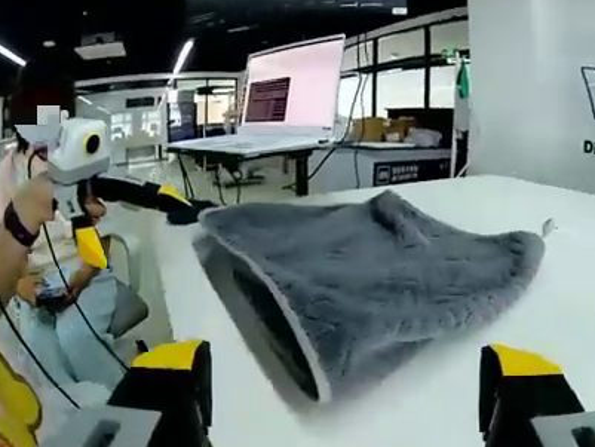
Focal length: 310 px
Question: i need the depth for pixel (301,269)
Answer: Pixel (301,269) sits about 1.1 feet away.

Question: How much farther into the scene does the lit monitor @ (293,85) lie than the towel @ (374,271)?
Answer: Roughly 1.4 feet farther from the camera.

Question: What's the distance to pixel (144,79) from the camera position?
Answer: 18.0 feet from the camera.

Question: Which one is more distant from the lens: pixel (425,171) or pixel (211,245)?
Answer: Pixel (425,171), by depth.

